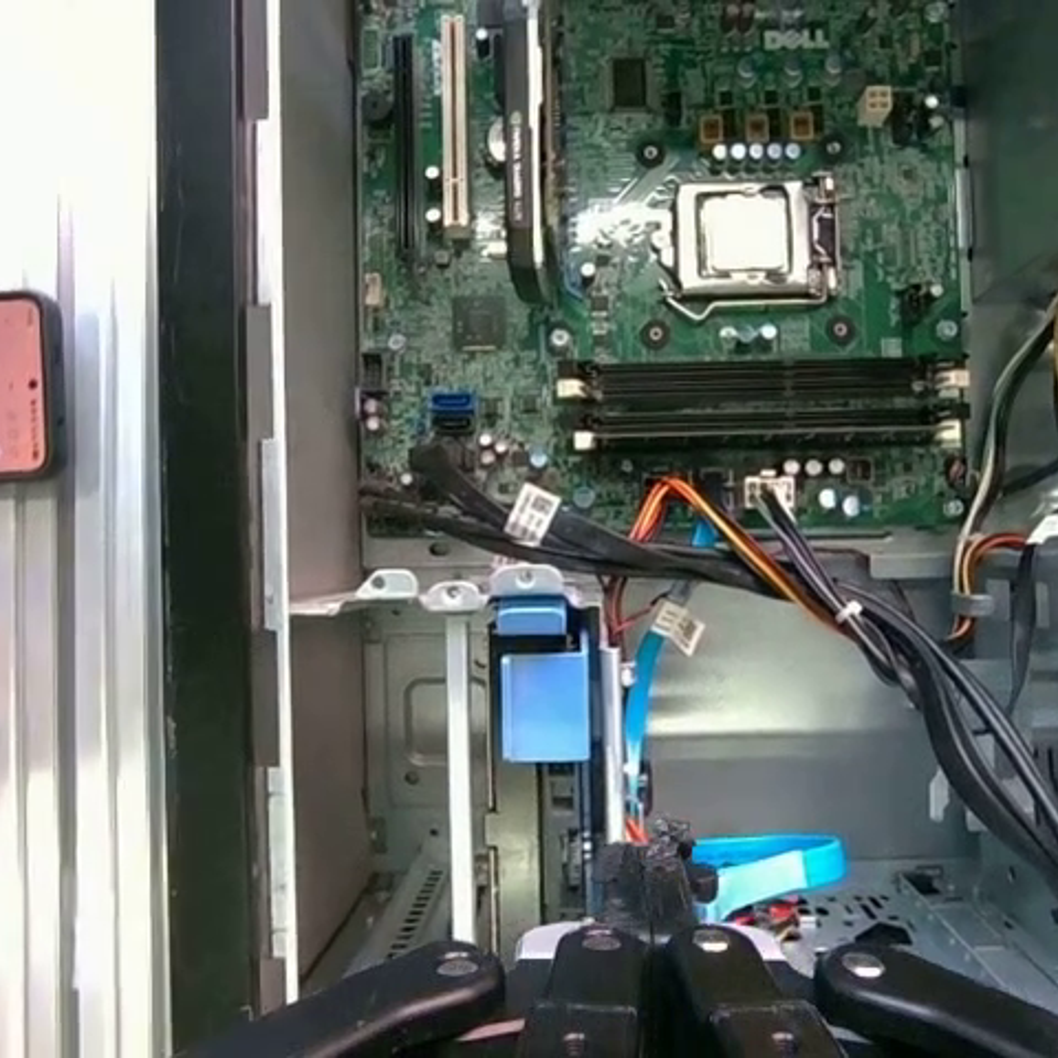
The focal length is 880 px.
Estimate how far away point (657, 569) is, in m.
0.297
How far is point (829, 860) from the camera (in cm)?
19.4
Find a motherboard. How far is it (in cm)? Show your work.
Location: (662, 221)
Edges: (362, 266), (957, 266)
Apparent size = 957 - 362 = 595 px
True size ≈ 24.2 cm
Depth = focal length · true size / apparent size = 880 · 24.2 / 595 = 35.8 cm
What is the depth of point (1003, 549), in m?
0.320
